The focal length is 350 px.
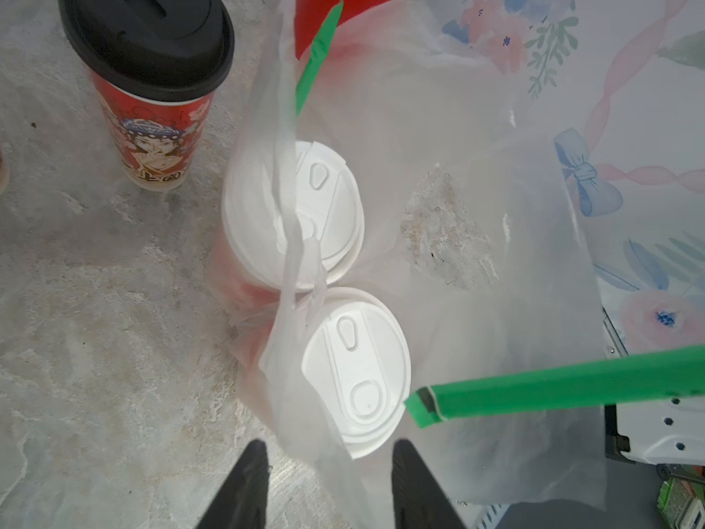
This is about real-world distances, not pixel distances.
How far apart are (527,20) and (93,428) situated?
73.4 cm

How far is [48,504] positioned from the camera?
0.822 ft

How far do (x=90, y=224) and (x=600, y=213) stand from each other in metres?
0.701

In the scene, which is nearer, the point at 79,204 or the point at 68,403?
the point at 68,403

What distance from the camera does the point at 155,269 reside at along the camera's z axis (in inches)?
12.31

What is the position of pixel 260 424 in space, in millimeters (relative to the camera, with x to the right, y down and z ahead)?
(-88, 141, 331)

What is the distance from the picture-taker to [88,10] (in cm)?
16.1

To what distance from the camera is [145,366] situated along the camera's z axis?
295mm

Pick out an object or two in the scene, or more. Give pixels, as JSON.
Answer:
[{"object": "green straw", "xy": [628, 379]}, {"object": "clear plastic carrier bag", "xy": [466, 152]}]

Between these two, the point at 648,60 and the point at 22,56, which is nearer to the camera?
the point at 22,56

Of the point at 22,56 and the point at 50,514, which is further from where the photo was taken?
the point at 22,56

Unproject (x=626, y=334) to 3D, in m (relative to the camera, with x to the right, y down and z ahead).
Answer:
(0.478, 0.113, 0.643)

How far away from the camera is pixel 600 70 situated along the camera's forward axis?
1.683ft

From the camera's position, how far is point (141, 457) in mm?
283

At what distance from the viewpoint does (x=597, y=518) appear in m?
0.524

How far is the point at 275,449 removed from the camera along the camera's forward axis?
0.334m

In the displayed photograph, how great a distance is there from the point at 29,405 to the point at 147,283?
115 mm

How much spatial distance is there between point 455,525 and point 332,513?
340 mm
